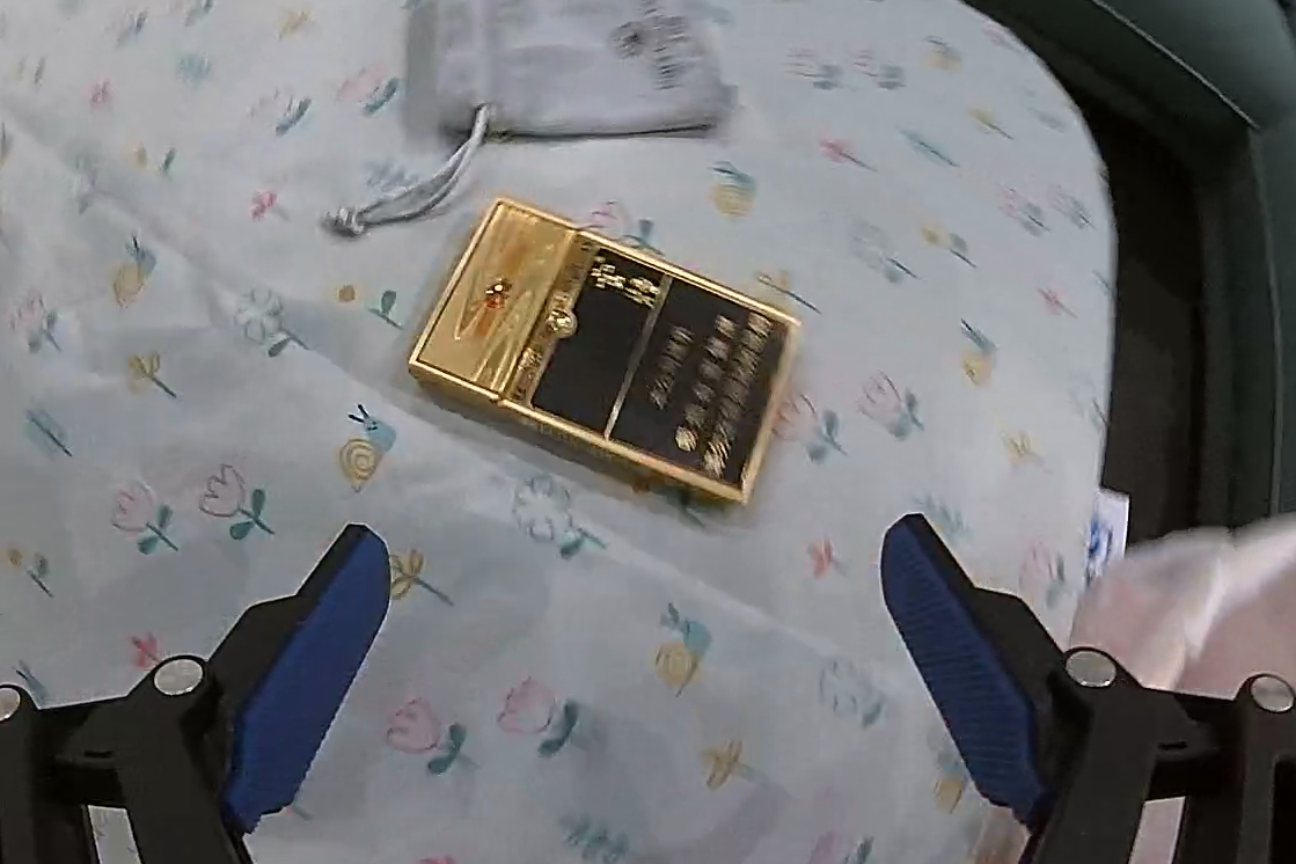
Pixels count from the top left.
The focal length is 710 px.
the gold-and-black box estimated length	0.092 metres
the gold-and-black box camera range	0.184 metres
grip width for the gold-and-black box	0.055 metres
